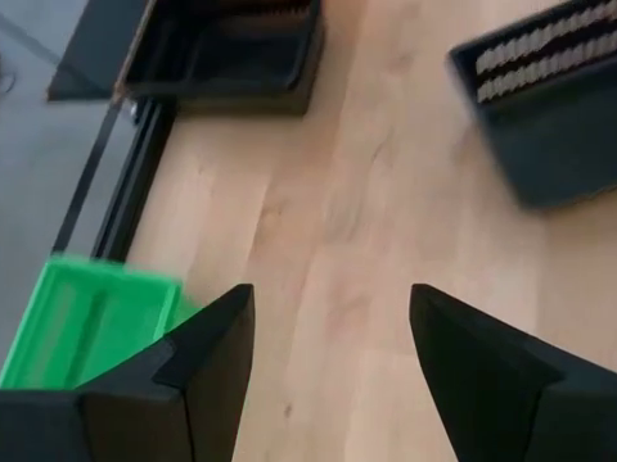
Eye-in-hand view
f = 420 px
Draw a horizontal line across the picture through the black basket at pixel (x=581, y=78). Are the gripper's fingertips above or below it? Below.
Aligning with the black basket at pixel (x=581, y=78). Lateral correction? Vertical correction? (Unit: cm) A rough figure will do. 18 cm right; 6 cm up.
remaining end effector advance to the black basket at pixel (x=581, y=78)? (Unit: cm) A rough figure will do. 19 cm.
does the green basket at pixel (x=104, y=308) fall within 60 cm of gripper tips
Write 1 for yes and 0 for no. 1
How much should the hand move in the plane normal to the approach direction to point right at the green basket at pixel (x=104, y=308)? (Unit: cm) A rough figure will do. 16 cm left; 11 cm down.
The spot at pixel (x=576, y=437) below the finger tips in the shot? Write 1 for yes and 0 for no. 1.
